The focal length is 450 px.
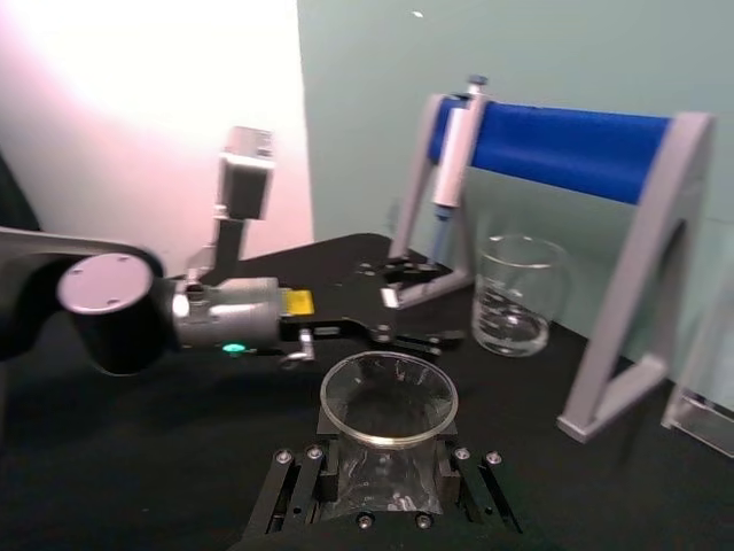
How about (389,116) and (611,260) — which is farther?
(389,116)

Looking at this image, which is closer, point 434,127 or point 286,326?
point 286,326

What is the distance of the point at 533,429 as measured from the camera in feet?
1.336

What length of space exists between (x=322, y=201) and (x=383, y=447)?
3.101 feet

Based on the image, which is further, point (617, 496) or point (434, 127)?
point (434, 127)

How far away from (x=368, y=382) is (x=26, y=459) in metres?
0.374

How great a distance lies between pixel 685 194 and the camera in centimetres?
33.8

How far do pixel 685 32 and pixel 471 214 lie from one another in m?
0.321

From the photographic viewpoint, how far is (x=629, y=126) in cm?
35.7

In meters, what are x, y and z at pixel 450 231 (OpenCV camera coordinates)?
(0.132, -0.069, 0.696)

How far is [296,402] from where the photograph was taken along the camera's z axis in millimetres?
444

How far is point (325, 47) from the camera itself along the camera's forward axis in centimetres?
86.2

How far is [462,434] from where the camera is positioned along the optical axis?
40.4 centimetres

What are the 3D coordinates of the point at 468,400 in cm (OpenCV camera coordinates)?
(10.3, 12.2, 44.4)

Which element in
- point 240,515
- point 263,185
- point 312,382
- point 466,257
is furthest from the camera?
point 466,257

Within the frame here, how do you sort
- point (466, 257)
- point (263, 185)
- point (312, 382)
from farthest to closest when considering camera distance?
point (466, 257) > point (312, 382) > point (263, 185)

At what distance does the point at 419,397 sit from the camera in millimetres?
176

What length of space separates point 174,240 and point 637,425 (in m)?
0.896

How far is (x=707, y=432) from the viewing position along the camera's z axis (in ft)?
1.307

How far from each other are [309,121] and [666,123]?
2.567ft

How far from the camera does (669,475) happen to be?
0.361 meters

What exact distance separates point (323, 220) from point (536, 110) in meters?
0.703

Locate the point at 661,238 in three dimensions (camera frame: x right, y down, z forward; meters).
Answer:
(0.227, -0.029, 0.343)
